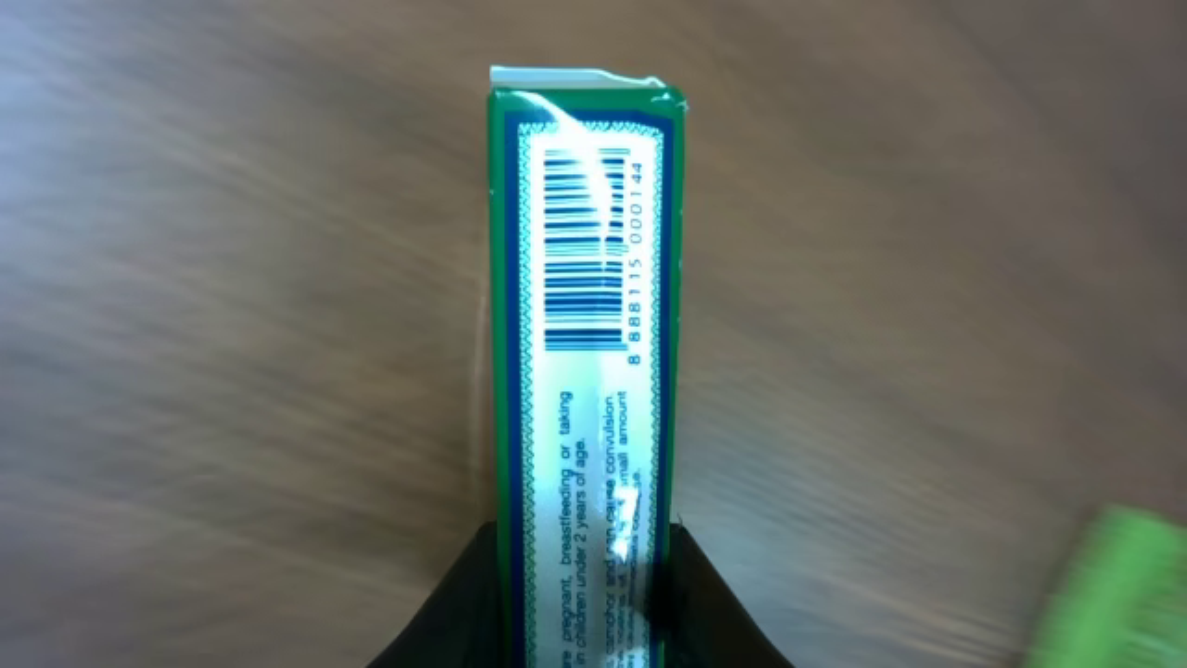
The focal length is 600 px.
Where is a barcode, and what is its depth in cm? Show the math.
Position in the image: (583, 195)
Opposite edges: (586, 154), (586, 349)
Size in the image = 349 − 154 = 195 px
Real size ≈ 2.2 cm
Distance = focal length × real size / size in the image = 600 × 2.2 / 195 = 6.8 cm
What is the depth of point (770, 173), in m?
0.140
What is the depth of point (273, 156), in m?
0.098
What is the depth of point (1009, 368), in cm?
17.2
